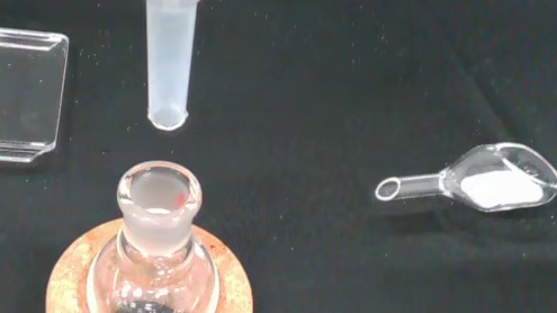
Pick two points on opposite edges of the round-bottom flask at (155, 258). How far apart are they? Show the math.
True span: about 4.3 cm
Endpoints: (108, 243), (217, 279)
Span in the image = sqrt((217 - 108)^2 + (279 - 243)^2) = 115 px
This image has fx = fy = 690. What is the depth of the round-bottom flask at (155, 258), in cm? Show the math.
Distance from the camera = focal length * true span / span in the image = 690 * 4.3 / 115 = 25.8 cm
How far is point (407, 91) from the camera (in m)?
0.435
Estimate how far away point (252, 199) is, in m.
0.347
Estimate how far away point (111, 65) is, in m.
0.402
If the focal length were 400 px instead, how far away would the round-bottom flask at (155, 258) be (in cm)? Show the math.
Distance from the camera = focal length * true span / span in the image = 400 * 4.3 / 115 = 15.0 cm
